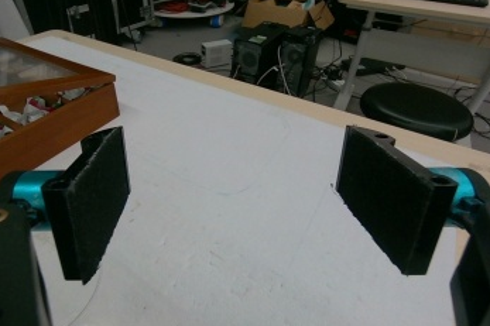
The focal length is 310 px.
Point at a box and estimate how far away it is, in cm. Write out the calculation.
Position in the image: (274, 7)
Edges: (246, 10), (329, 12)
Apparent size = sqrt((329 - 246)^2 + (12 - 10)^2) = 83 px
True size: about 65.9 cm
Depth = focal length * true size / apparent size = 310 * 65.9 / 83 = 246.1 cm
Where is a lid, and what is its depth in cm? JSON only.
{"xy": [2, 74], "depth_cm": 41.1}
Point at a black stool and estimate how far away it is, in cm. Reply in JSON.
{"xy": [410, 106], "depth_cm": 92.3}
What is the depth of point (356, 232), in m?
0.293
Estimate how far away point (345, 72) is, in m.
2.093
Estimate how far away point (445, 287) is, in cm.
25.2
